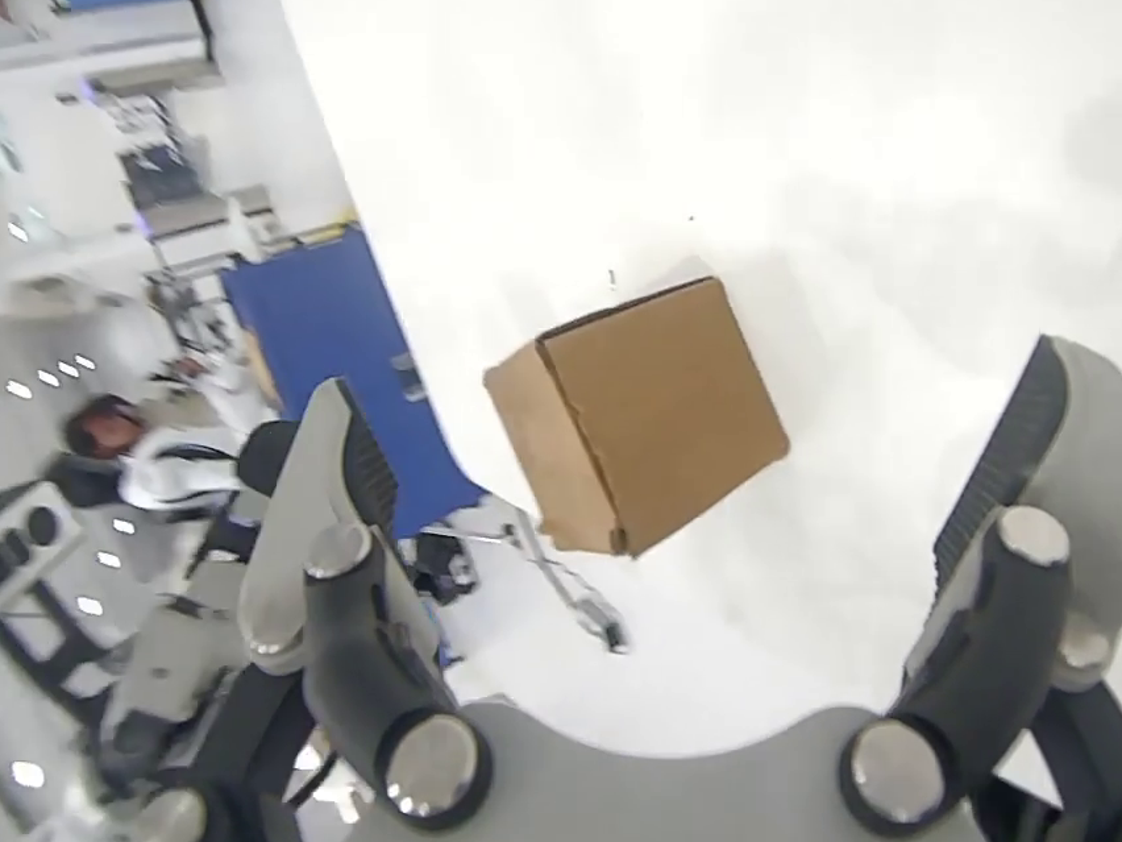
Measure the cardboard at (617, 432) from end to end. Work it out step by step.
True size ≈ 10.7 cm
Edge pixels: (524, 472), (758, 373)
Size in the image = √((758 - 524)² + (472 - 373)²) = 254 px
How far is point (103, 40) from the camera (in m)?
4.079
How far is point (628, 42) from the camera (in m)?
0.252
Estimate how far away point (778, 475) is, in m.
0.274
